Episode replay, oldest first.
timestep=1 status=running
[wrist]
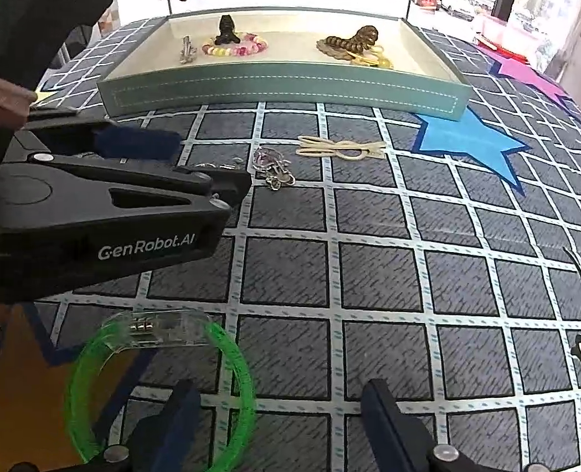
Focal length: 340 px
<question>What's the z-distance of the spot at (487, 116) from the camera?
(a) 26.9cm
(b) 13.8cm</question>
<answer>(a)</answer>
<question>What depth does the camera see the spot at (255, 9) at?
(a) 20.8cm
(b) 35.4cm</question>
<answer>(b)</answer>
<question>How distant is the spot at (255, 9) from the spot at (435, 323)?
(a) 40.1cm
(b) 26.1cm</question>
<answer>(a)</answer>
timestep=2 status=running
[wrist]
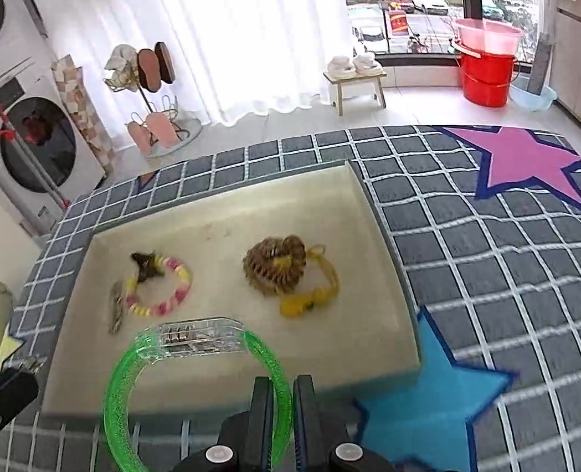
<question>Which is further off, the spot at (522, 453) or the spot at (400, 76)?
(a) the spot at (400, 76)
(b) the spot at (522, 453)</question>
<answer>(a)</answer>
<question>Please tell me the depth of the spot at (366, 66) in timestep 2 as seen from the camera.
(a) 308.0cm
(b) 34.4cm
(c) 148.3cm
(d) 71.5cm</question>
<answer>(c)</answer>
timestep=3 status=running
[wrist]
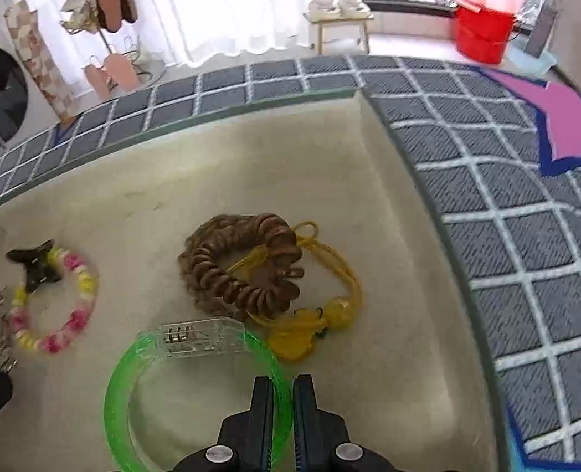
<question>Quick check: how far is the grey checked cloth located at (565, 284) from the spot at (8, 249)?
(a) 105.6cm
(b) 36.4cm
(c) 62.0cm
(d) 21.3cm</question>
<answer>(b)</answer>
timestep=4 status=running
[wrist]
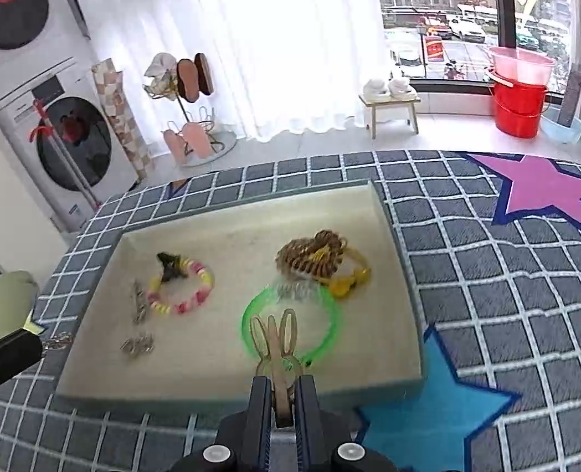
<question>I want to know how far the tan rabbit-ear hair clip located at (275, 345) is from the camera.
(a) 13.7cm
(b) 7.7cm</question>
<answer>(a)</answer>
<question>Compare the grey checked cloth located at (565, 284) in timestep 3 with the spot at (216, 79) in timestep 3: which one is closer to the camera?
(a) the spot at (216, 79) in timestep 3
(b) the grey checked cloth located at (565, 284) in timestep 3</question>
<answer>(b)</answer>
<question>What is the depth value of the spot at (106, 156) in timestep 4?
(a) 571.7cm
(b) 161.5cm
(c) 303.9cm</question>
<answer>(b)</answer>
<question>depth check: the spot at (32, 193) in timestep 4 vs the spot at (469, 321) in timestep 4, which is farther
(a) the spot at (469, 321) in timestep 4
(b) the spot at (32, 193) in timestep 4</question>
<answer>(b)</answer>
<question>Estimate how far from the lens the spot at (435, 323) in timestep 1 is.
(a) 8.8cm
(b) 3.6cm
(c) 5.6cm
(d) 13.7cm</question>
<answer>(d)</answer>
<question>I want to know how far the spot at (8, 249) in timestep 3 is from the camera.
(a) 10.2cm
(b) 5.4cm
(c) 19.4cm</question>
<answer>(c)</answer>
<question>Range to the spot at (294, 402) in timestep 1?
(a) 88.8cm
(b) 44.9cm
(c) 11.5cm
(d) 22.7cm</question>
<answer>(c)</answer>
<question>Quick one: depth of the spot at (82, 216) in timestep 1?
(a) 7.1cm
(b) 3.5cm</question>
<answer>(a)</answer>
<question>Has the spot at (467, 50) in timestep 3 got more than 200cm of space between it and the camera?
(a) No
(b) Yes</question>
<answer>(a)</answer>
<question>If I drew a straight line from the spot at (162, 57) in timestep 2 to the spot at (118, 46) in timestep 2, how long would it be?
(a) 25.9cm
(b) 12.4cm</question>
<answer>(a)</answer>
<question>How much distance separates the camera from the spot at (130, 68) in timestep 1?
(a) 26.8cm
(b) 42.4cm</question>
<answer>(a)</answer>
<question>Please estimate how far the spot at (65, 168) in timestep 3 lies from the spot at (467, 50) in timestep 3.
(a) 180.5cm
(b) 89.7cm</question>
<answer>(a)</answer>
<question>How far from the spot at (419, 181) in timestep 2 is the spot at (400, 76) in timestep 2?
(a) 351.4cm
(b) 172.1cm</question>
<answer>(b)</answer>
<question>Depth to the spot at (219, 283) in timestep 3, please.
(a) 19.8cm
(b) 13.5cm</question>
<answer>(b)</answer>
